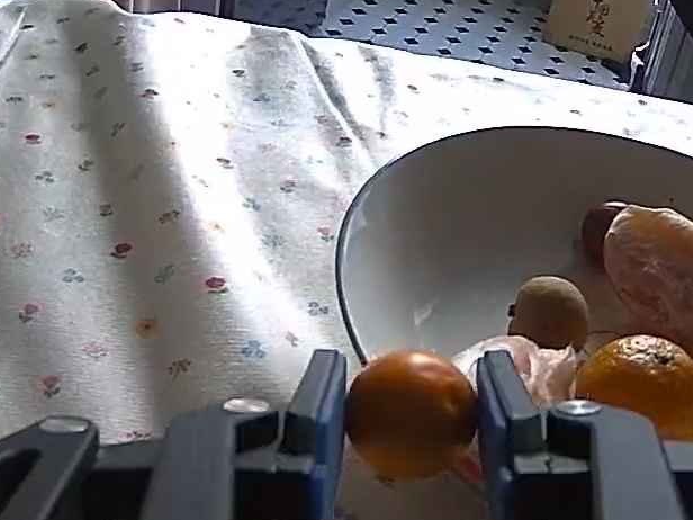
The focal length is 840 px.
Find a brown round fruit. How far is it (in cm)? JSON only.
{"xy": [408, 418], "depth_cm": 12.7}
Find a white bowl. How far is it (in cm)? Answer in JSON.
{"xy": [452, 225], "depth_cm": 28.6}
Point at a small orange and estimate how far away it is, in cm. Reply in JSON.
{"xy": [651, 377], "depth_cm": 21.7}
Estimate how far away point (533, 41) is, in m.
2.46
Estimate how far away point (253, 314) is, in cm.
24.8
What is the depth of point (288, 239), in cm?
29.5
